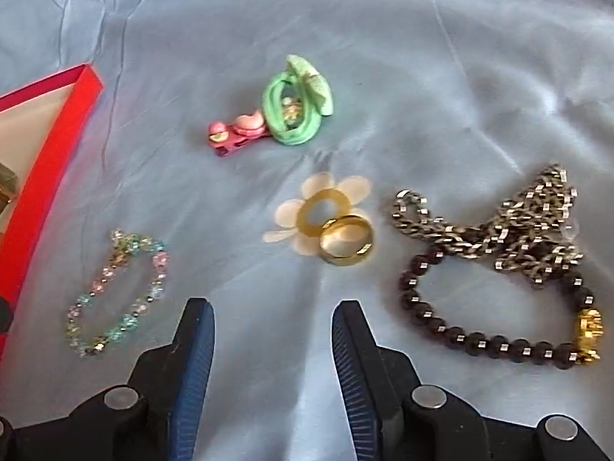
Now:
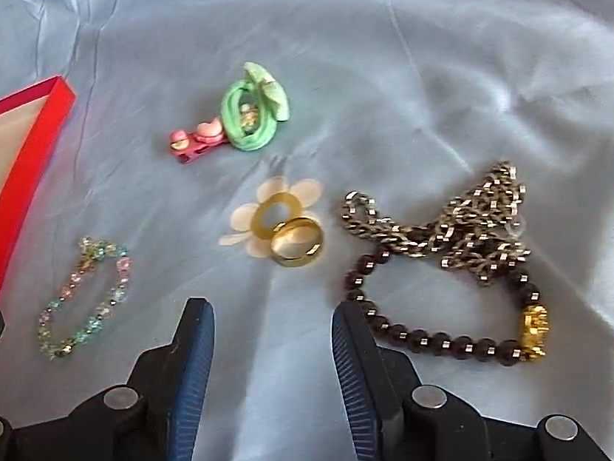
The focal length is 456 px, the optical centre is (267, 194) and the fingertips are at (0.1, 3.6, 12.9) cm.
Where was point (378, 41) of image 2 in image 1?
[422, 38]
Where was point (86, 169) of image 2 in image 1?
[116, 159]
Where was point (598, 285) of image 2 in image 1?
out of view
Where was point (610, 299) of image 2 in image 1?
out of view
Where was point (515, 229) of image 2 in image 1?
[568, 232]
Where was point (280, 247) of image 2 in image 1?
[328, 245]
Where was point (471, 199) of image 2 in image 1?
[523, 201]
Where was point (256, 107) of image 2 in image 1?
[298, 101]
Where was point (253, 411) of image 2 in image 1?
[308, 415]
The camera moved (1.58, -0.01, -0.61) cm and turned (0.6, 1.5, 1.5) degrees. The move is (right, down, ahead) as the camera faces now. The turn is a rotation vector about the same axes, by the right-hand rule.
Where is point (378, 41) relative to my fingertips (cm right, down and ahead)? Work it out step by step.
Same point in image 1: (422, 38)
Lens distortion: too large to triangulate
Depth by eye ≈ 24.8 cm
Right of the camera ≈ 6.4 cm
Down from the camera ≈ -8.8 cm
Offset = (right, down, depth) − fingertips = (6.4, -8.8, 24.8) − (0.1, 3.6, 12.9) = (6.3, -12.4, 11.9) cm
Would the fingertips close on that exact spot? no
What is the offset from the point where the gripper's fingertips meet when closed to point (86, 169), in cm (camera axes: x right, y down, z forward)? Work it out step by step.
Same point in image 1: (116, 159)
Lens distortion: too large to triangulate
Depth by eye ≈ 30.9 cm
Right of the camera ≈ -13.0 cm
Down from the camera ≈ -1.8 cm
Offset = (right, down, depth) − fingertips = (-13.0, -1.8, 30.9) − (0.1, 3.6, 12.9) = (-13.1, -5.4, 18.0) cm
Would the fingertips close on that exact spot? no
